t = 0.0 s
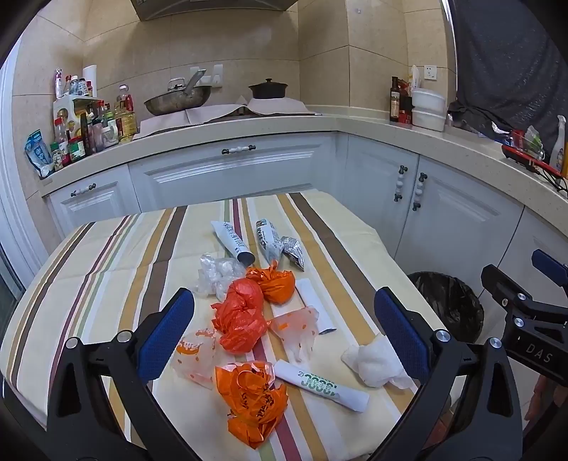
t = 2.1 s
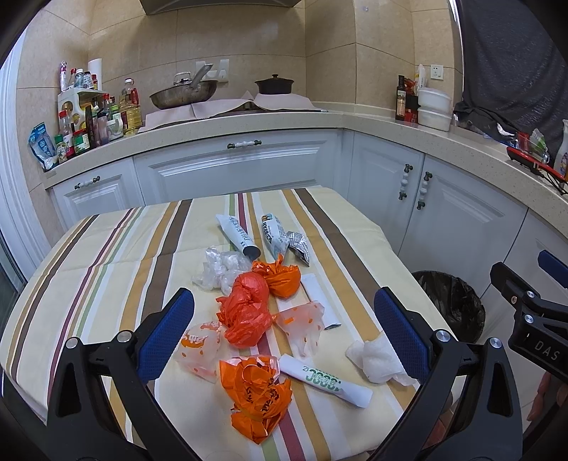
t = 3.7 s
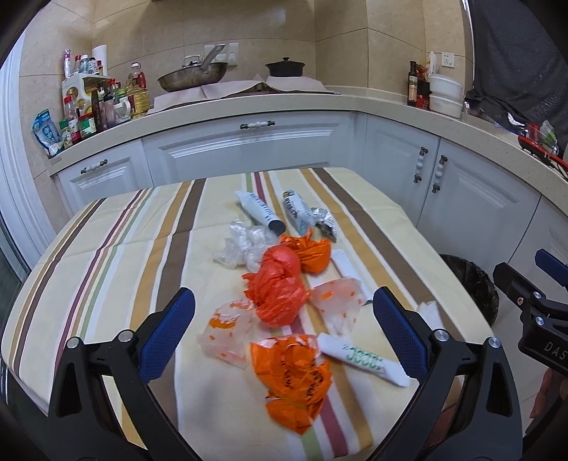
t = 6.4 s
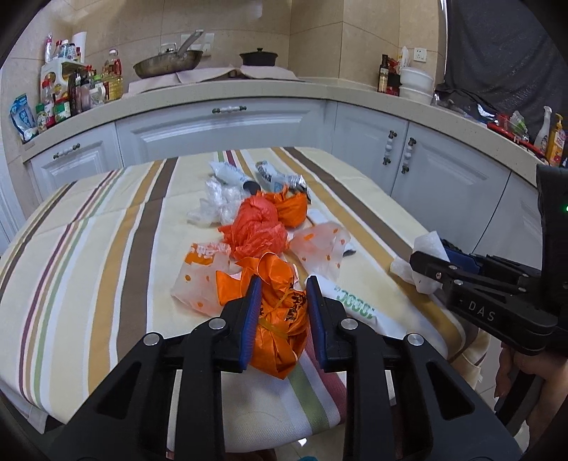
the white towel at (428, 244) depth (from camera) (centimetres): 16.2
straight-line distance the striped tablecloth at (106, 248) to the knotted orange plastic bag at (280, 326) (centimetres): 23.7
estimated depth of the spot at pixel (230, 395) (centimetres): 10.6
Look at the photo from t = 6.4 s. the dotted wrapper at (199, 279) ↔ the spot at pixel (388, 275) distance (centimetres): 17.1
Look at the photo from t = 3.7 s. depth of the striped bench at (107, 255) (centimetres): 27.0
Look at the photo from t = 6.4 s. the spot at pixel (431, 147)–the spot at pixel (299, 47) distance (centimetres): 100.0
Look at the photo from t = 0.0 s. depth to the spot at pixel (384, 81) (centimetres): 83.7
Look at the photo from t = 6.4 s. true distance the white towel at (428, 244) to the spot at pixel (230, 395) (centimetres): 19.2
